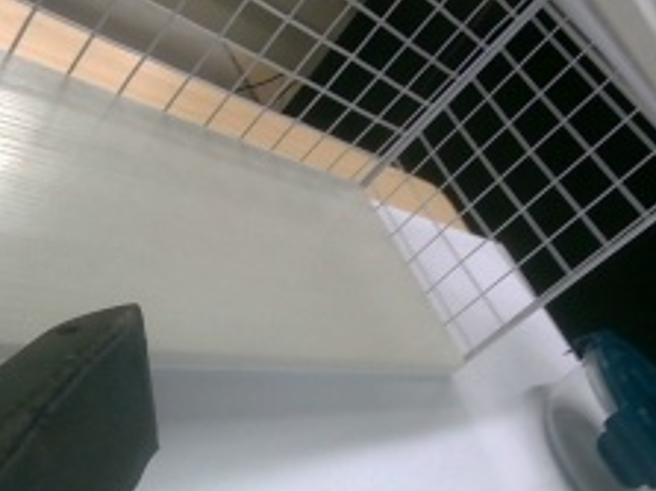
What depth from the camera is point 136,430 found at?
85 millimetres

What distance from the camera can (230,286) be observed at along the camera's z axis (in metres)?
0.285

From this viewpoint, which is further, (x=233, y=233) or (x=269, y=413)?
(x=233, y=233)

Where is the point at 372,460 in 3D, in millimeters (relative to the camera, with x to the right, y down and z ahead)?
(21, 100, 289)

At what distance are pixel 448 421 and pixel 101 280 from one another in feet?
0.693

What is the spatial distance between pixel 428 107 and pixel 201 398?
295 mm

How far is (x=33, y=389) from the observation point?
0.067 metres

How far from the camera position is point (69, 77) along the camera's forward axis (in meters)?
0.305

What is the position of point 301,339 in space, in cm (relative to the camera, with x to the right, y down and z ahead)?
(-1.1, 4.4, 29.4)

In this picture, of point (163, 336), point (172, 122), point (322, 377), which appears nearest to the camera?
point (163, 336)

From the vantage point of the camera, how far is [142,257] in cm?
26.1

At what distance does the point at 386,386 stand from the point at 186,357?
0.132 meters

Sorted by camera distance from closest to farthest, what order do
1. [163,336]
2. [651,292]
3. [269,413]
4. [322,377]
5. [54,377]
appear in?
[54,377] → [163,336] → [269,413] → [322,377] → [651,292]

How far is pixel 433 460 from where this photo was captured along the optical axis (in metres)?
0.323

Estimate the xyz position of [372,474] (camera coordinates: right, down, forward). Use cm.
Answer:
(2.0, 10.4, 28.2)

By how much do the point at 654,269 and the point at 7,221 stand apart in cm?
120.5

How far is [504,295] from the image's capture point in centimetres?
56.9

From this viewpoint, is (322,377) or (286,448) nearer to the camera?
(286,448)

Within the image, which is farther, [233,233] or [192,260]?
[233,233]

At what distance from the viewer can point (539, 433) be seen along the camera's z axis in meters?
0.427

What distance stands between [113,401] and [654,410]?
0.427 metres

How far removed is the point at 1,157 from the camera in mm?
247

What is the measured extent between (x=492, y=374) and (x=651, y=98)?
249 mm
